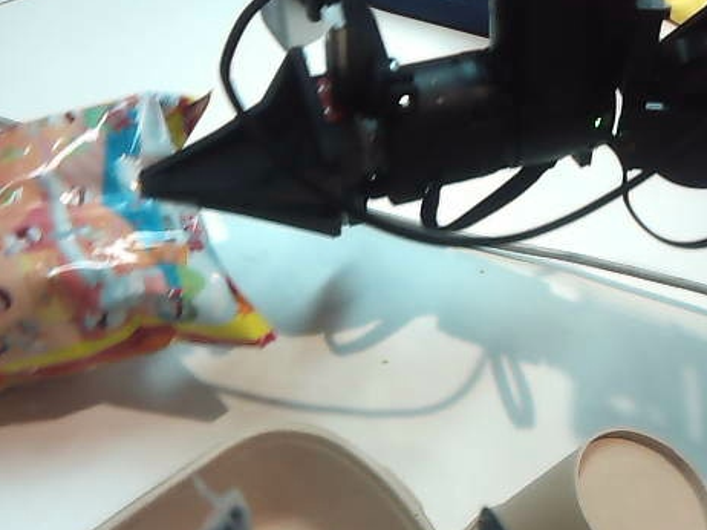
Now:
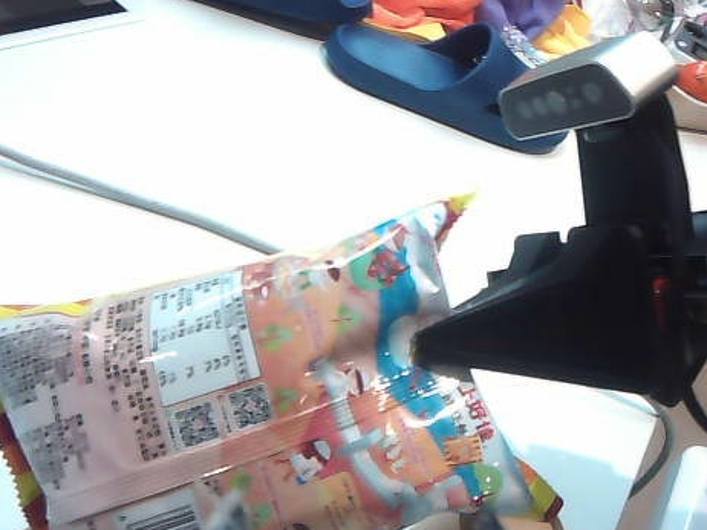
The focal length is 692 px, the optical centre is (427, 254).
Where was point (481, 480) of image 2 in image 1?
moved
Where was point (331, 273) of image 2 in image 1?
moved
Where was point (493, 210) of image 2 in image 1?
hidden
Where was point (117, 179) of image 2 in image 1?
hidden
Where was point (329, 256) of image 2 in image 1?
moved
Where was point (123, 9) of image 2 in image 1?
out of view
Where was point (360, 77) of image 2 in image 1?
out of view
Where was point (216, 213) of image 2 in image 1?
hidden
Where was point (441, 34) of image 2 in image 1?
out of view
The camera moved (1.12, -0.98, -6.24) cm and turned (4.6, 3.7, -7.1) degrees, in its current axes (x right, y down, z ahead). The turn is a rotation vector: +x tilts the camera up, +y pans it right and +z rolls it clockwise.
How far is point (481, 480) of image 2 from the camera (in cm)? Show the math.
Match in image 1: it moved, so can't triangulate
Estimated depth ~ 23.7 cm
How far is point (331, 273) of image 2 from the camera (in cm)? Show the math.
Match in image 1: it moved, so can't triangulate
Estimated depth ~ 22.9 cm
